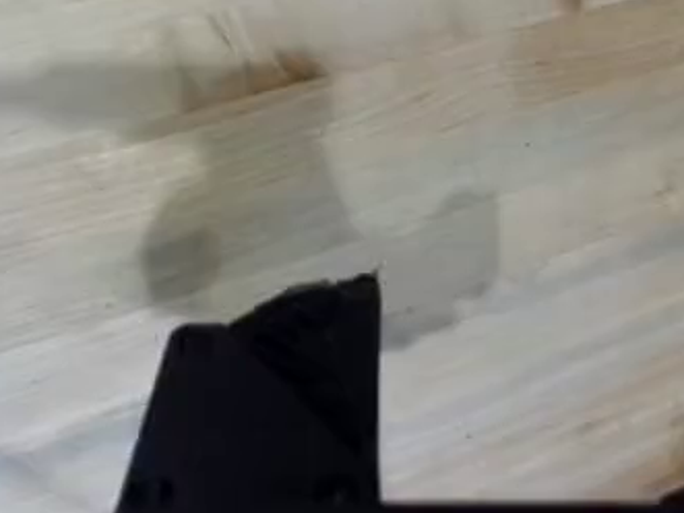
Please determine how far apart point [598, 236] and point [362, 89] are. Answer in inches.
6.8 inches.

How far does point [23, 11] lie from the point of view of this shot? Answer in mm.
369 millimeters.

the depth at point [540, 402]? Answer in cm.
46.3 centimeters.

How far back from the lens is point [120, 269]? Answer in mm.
395 millimeters.

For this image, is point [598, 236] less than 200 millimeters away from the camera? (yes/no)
No.

